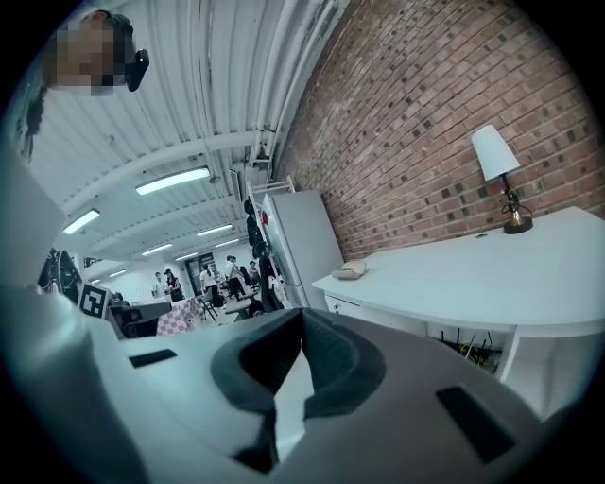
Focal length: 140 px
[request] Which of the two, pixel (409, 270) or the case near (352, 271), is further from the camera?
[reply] case near (352, 271)
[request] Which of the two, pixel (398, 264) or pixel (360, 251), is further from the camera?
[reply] pixel (360, 251)
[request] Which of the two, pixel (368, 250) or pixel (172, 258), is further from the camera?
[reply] pixel (172, 258)
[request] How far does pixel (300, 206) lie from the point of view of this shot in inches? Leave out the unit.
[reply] 50.8
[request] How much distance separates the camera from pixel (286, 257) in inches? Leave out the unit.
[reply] 45.6
